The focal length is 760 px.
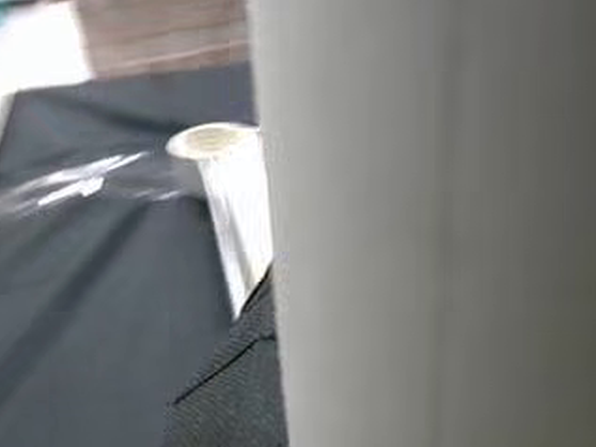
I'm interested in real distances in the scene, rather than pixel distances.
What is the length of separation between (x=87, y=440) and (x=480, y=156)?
380 millimetres

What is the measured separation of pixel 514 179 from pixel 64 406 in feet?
1.318

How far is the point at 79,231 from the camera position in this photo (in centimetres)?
54.8

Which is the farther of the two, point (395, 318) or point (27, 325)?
point (27, 325)

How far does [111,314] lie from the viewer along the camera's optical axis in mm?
471

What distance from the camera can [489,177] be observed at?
0.043m

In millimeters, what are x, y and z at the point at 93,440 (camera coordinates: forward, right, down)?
(391, -94, 101)

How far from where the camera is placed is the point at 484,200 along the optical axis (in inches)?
1.71

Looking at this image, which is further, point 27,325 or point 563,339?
point 27,325

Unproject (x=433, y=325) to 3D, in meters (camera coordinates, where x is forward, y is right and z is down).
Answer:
(0.049, 0.009, 0.007)

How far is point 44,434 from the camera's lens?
0.398m

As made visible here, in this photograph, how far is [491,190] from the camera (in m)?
0.043

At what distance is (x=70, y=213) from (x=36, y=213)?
0.081 feet

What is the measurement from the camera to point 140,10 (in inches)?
47.48

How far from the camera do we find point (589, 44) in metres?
0.037

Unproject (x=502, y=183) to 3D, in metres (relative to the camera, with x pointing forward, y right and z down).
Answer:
(0.042, 0.012, -0.002)

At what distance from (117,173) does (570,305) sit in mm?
587

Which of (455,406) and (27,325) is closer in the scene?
(455,406)

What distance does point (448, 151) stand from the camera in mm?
43
